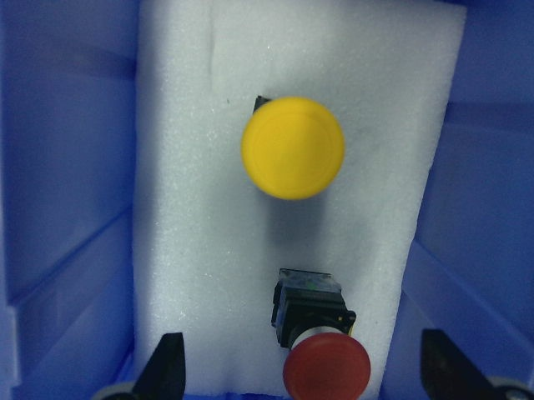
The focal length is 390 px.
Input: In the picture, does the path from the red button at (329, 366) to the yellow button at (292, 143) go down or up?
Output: up
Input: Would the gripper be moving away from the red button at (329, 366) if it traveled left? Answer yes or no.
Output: yes
